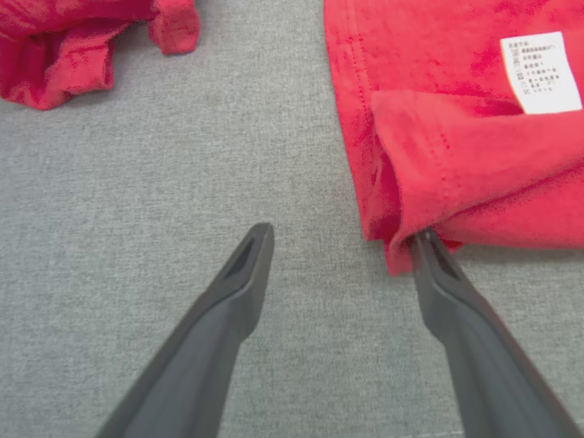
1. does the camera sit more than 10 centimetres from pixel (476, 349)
nope
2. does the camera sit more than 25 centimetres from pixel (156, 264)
nope
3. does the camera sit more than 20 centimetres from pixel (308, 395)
nope
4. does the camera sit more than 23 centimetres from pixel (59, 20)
nope
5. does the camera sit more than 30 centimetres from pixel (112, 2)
nope
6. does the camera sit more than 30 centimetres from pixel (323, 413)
nope
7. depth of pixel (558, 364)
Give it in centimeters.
11.7 centimetres
